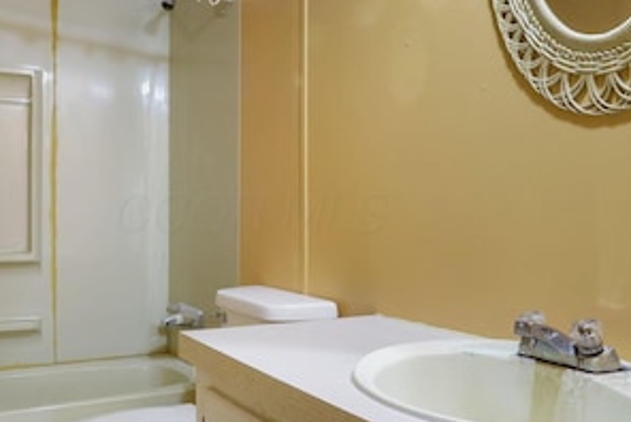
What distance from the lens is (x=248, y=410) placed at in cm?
111

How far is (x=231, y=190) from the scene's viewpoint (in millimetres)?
2314

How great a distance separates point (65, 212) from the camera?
2.67m

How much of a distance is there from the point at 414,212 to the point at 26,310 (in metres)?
1.89

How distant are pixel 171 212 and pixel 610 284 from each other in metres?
2.13

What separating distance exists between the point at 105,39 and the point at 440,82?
190 cm

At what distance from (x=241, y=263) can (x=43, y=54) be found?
52.8 inches

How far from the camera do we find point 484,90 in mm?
1327

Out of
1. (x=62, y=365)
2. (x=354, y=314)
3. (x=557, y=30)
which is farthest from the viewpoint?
(x=62, y=365)

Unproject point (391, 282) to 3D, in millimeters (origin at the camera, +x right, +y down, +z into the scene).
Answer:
(179, 177, 1547)

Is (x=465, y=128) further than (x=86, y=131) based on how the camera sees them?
No

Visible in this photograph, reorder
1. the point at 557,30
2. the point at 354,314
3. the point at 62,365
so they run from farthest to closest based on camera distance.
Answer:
the point at 62,365
the point at 354,314
the point at 557,30

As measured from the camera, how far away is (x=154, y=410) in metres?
1.91

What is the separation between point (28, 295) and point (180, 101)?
1098mm

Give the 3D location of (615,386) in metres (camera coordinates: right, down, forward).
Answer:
(0.42, 0.25, 0.93)

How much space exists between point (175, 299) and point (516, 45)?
2.01 metres

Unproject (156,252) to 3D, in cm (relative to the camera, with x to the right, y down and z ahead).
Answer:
(-77, 20, 289)

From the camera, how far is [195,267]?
8.60 feet

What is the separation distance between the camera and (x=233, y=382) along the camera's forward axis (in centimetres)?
112

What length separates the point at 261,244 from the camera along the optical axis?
82.5 inches

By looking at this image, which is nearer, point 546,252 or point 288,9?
point 546,252

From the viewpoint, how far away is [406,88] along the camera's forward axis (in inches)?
59.8
